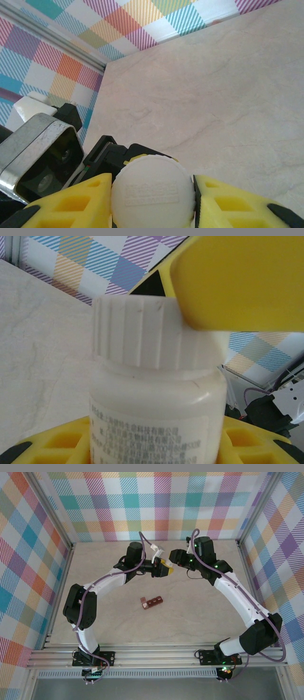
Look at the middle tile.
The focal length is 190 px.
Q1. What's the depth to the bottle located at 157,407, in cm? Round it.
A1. Roughly 5 centimeters from the viewpoint.

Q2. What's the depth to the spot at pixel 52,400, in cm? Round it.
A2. Roughly 32 centimeters from the viewpoint.

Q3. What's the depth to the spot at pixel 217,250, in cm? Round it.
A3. Roughly 3 centimeters from the viewpoint.

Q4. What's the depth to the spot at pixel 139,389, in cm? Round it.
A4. Roughly 5 centimeters from the viewpoint.

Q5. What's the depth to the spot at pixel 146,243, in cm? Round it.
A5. Roughly 53 centimeters from the viewpoint.

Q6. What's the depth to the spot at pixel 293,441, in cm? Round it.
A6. Roughly 53 centimeters from the viewpoint.

